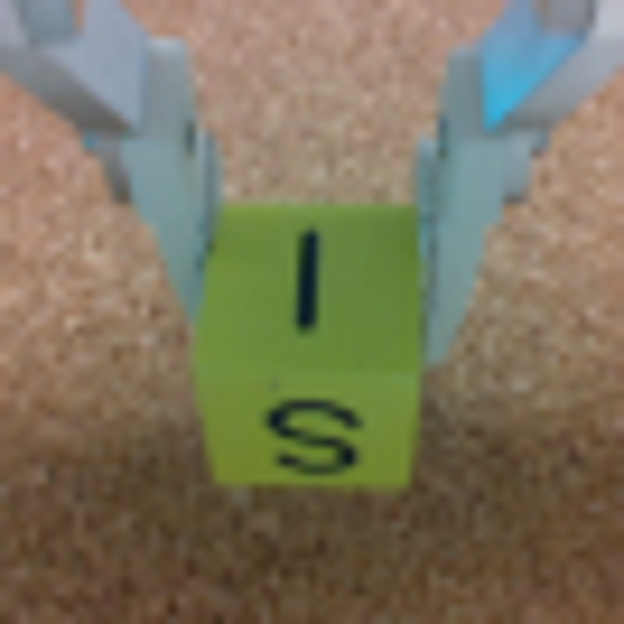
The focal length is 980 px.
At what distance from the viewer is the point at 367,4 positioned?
292 mm

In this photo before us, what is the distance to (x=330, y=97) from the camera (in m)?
0.266

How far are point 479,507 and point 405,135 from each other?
0.108 meters

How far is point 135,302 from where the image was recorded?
222 mm

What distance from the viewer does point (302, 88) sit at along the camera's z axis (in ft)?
0.880

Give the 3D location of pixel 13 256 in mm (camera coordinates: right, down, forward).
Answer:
(-70, -13, 233)

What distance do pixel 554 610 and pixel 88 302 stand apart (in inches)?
4.68

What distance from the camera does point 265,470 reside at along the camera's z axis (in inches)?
7.46

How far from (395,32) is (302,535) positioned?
6.29 inches

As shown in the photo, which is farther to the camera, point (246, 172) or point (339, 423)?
point (246, 172)

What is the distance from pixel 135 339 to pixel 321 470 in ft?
0.180

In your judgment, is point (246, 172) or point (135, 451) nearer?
point (135, 451)

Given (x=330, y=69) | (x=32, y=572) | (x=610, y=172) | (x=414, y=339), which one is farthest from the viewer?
(x=330, y=69)

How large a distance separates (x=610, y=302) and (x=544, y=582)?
6.9 centimetres

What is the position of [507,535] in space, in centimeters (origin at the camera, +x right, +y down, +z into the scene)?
(3.6, 4.2, 18.2)

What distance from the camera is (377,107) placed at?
26.2cm

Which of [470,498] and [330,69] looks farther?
[330,69]

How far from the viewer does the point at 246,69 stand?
0.274 metres

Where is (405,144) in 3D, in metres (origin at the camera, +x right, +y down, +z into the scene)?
(0.024, -0.044, 0.252)

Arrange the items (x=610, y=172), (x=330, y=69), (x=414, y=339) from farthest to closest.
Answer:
1. (x=330, y=69)
2. (x=610, y=172)
3. (x=414, y=339)

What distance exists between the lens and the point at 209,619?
17.5cm

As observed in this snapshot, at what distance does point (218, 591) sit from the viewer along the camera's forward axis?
17.9 centimetres

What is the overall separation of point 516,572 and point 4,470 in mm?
101
